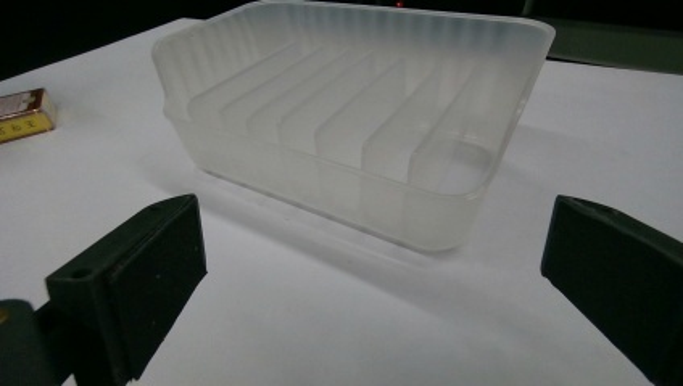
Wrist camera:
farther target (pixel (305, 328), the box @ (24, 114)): The box @ (24, 114)
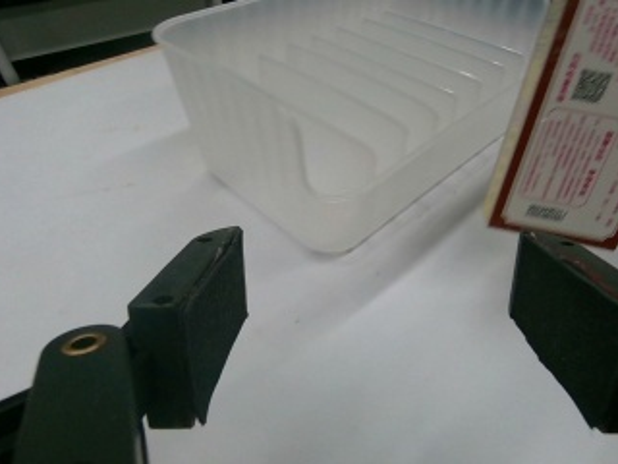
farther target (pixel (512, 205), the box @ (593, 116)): Pixel (512, 205)
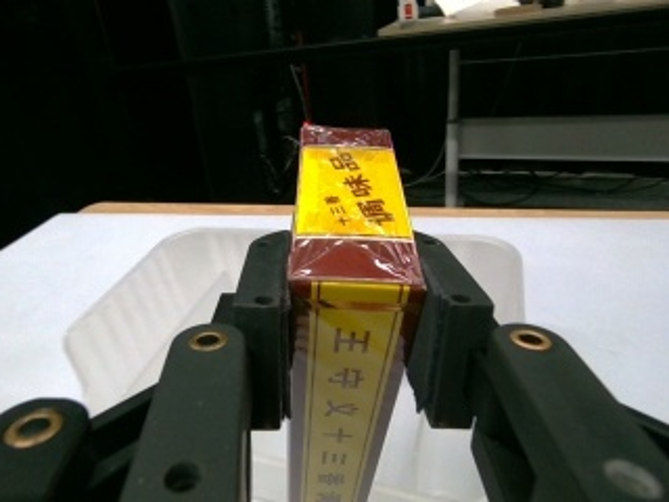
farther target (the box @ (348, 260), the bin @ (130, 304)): The bin
